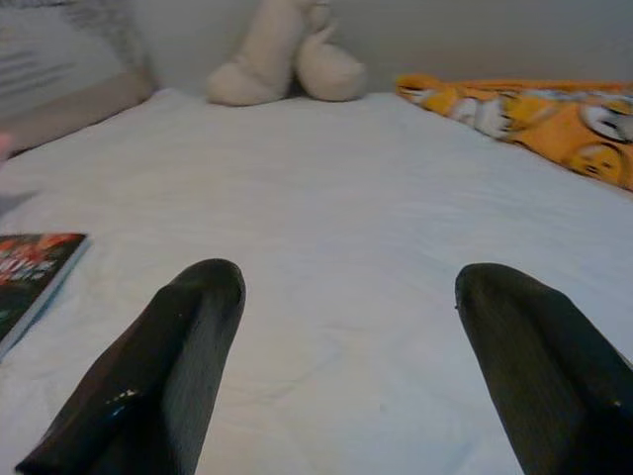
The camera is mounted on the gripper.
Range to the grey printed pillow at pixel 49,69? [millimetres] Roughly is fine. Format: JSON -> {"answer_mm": 907}
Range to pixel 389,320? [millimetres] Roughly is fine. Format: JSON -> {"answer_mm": 379}
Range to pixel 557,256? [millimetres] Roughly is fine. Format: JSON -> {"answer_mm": 460}
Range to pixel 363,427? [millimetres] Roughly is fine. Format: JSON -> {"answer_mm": 290}
